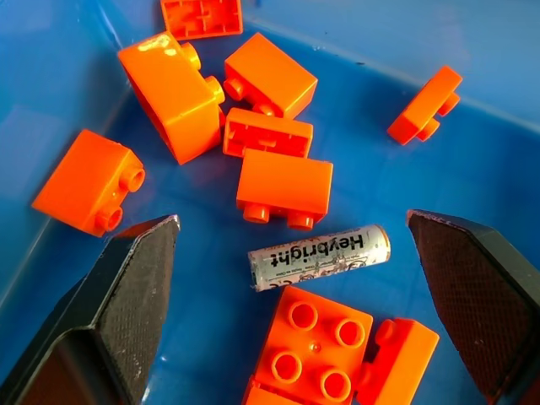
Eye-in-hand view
Query: Which is further into the scene, pixel (x=164, y=164) or pixel (x=462, y=267)?
Result: pixel (x=164, y=164)
Query: what is distance of pixel (x=434, y=98) to the camera
In cm, please. Just the number.
Result: 12.9
Query: does the camera sit more than 7cm from the battery seen at (x=319, y=256)
Yes or no?
Result: Yes
Query: Is pixel (x=39, y=95) out past 20cm from the camera? Yes or no?
Result: No
Query: Can you estimate how far the battery seen at (x=319, y=256) is from pixel (x=462, y=267), in cm? Just the number.
Result: 4.6
Query: How far into the scene is pixel (x=238, y=339), counting from the camera, in cm? Just the number.
Result: 11.5
